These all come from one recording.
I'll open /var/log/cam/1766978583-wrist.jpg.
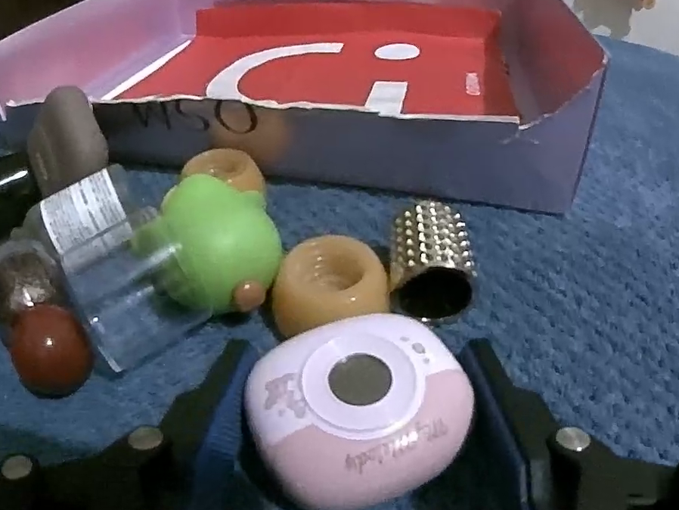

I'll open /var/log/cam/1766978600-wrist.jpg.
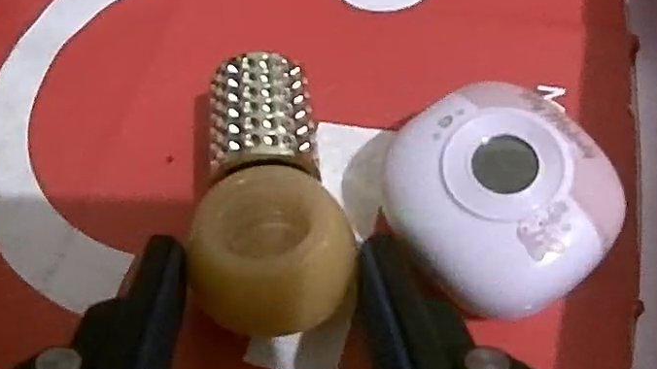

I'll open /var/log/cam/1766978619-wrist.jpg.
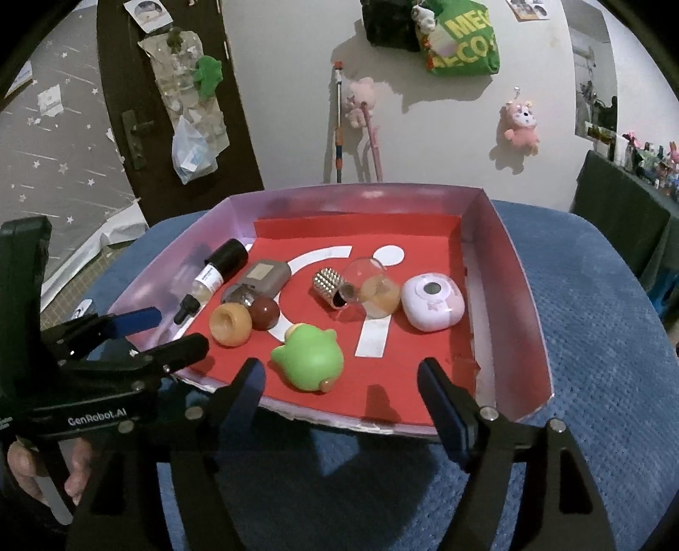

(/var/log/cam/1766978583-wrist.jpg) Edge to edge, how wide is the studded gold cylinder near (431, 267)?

0.024 m.

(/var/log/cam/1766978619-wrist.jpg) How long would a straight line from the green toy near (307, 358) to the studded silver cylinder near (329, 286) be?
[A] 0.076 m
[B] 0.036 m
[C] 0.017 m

[A]

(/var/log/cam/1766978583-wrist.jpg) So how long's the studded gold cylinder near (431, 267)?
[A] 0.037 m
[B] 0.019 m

[A]

